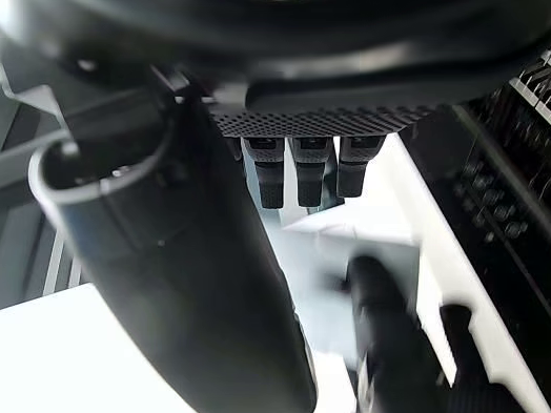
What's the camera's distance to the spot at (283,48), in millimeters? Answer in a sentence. From the lens, the spot at (283,48) is about 46 millimeters away.
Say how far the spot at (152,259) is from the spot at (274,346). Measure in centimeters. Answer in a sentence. The estimated distance from the spot at (274,346) to the spot at (152,259) is 3.5 centimeters.
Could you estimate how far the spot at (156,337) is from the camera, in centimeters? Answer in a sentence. The spot at (156,337) is at a depth of 6.1 centimeters.
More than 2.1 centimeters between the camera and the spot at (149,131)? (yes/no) Yes.
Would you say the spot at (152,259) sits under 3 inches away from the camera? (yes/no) Yes.
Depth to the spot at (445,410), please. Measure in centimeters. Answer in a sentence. Relative to the camera, the spot at (445,410) sits at a depth of 9.0 centimeters.
